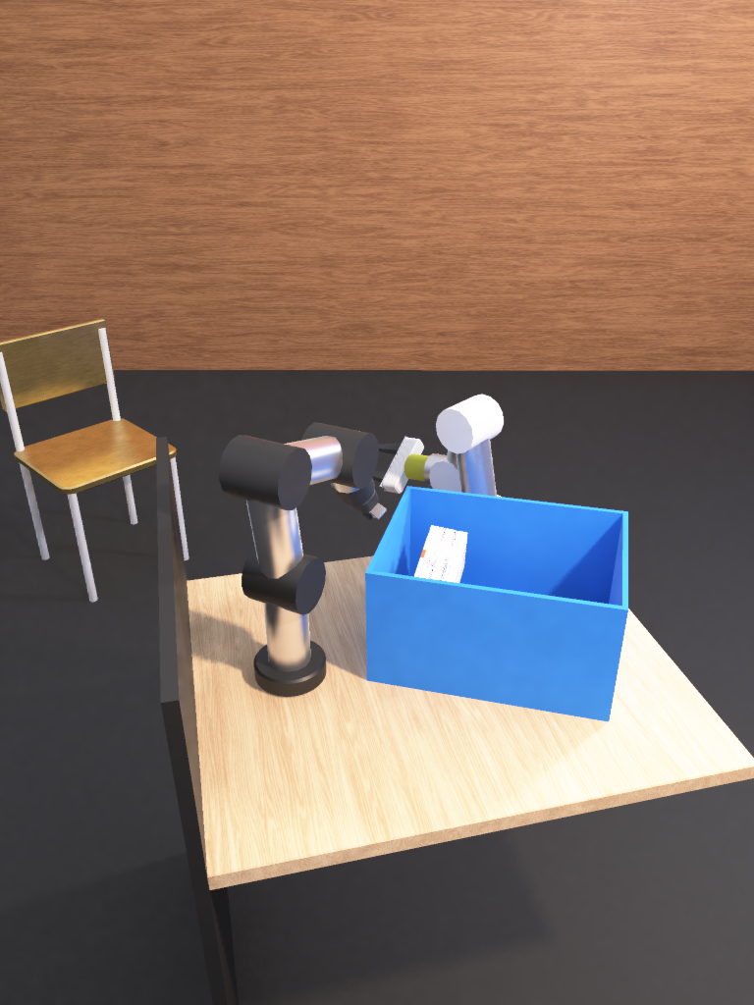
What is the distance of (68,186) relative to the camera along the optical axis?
178.15 inches

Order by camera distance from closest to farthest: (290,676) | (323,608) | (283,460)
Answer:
(283,460) → (290,676) → (323,608)

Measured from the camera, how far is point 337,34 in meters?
4.155

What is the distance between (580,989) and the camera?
5.779 ft

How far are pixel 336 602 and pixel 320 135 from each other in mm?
3472

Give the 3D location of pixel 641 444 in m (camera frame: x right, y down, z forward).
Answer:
(1.286, -0.284, 4.089)

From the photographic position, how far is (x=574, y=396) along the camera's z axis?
15.158ft

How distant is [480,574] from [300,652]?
1.352 ft

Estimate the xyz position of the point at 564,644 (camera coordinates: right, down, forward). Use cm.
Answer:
(28.7, 21.8, 129.1)

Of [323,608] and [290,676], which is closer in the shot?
[290,676]

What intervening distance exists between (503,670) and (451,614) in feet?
0.424

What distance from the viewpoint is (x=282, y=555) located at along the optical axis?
50.30 inches

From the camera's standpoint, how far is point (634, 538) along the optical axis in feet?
10.922

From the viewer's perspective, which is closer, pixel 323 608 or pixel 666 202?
pixel 323 608

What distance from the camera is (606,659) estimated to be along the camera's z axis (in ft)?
4.214

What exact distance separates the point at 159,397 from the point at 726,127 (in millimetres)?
3304

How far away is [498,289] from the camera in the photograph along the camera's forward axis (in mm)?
4755

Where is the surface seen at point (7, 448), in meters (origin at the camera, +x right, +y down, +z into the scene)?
(-1.797, -0.265, 4.087)

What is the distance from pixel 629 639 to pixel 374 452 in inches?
22.91

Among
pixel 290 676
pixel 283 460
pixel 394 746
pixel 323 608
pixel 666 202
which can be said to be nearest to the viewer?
pixel 283 460

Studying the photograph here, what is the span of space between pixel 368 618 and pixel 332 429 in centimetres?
31.4

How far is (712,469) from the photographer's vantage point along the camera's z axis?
3.847 metres
